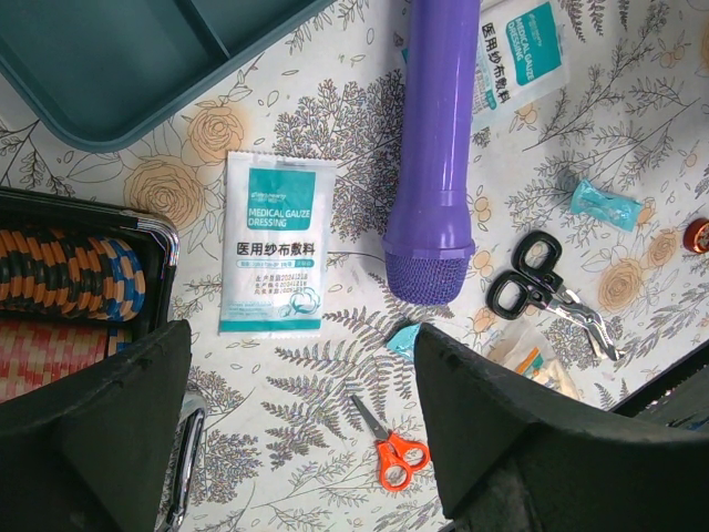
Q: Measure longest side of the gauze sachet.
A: Approximately 0.102 m.
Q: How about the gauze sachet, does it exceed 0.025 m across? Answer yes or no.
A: Yes.
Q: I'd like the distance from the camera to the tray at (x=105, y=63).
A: Approximately 0.212 m.
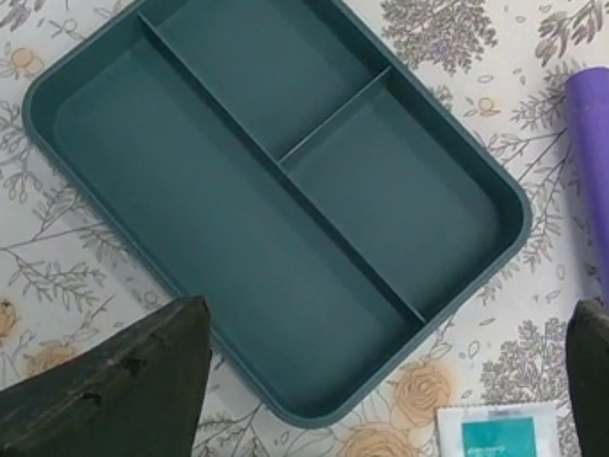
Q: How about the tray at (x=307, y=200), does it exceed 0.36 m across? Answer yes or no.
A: No.
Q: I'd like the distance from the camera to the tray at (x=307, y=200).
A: Approximately 0.371 m.
